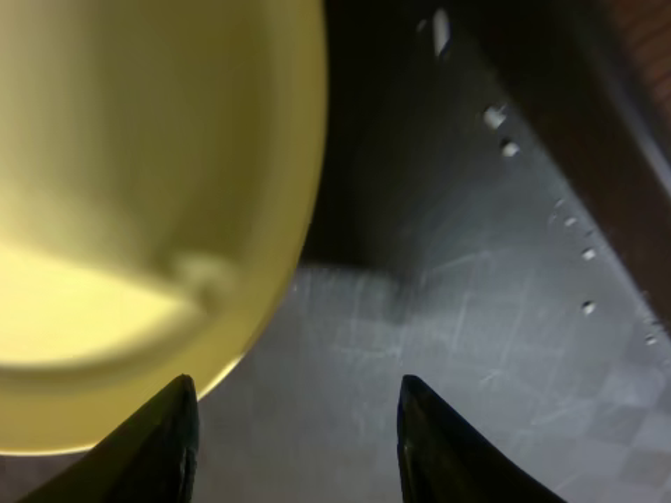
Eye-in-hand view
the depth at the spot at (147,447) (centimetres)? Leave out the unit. 6.3
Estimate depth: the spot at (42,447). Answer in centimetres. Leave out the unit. 11.5
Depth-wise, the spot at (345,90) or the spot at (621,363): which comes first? spot at (345,90)
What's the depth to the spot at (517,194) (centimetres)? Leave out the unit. 10.0
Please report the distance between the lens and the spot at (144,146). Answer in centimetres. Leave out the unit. 10.0
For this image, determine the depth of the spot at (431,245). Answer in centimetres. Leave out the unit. 10.6
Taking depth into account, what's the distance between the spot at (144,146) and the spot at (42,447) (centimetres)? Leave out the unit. 8.6
